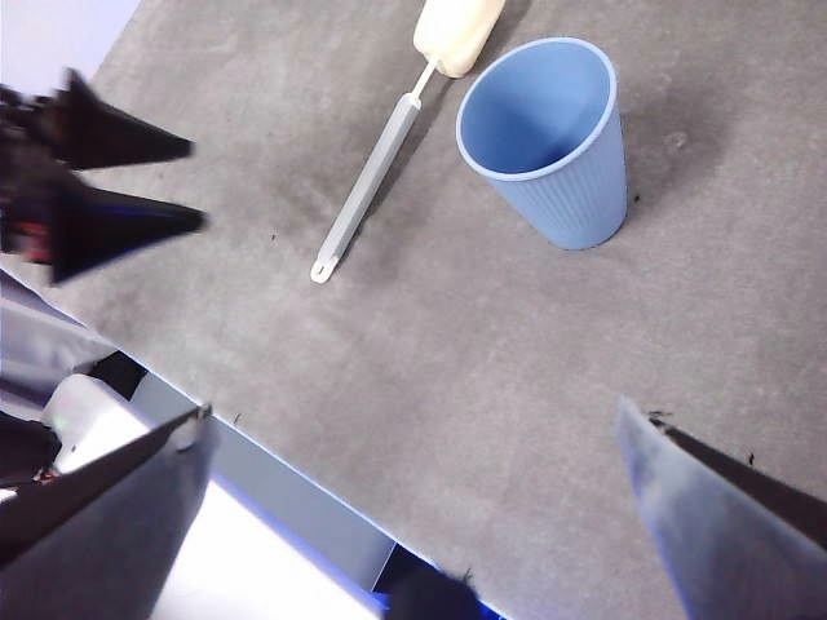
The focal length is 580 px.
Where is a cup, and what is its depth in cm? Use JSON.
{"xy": [548, 129], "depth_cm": 35.5}
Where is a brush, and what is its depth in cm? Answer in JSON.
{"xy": [368, 181], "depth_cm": 46.6}
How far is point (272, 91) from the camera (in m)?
0.581
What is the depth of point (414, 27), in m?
0.517
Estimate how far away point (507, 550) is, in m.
0.323
